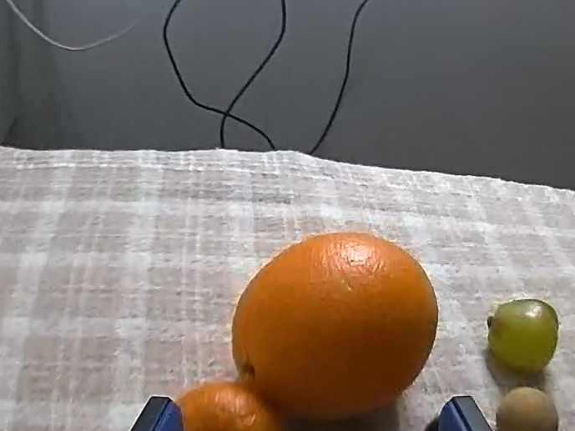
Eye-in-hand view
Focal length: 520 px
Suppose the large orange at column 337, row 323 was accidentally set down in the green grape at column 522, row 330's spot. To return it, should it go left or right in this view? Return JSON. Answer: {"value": "left"}
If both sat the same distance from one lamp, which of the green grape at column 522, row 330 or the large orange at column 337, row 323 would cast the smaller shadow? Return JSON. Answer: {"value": "the green grape"}
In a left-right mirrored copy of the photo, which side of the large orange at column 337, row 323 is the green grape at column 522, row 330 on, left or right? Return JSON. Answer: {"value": "left"}
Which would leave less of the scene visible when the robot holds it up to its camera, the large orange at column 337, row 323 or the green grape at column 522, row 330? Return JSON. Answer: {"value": "the large orange"}
